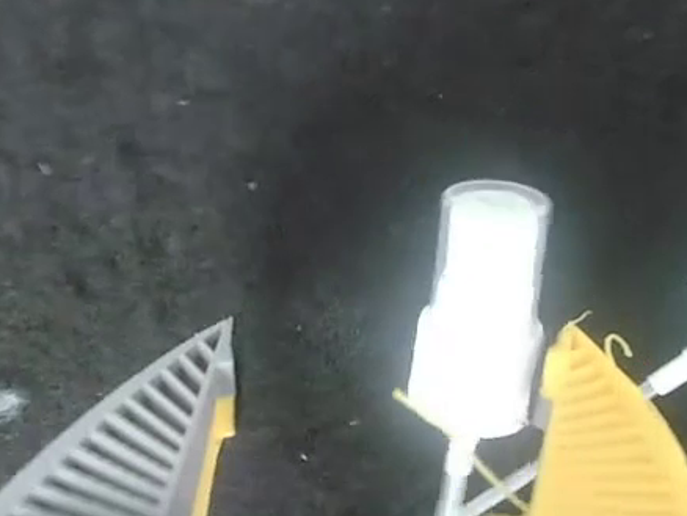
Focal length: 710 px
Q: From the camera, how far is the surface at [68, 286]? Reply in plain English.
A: The z-distance from the camera to the surface at [68, 286] is 13.1 cm.
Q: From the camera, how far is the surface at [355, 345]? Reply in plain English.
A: The z-distance from the camera to the surface at [355, 345] is 14.0 cm.
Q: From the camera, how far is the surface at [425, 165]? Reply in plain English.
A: The z-distance from the camera to the surface at [425, 165] is 12.4 cm.
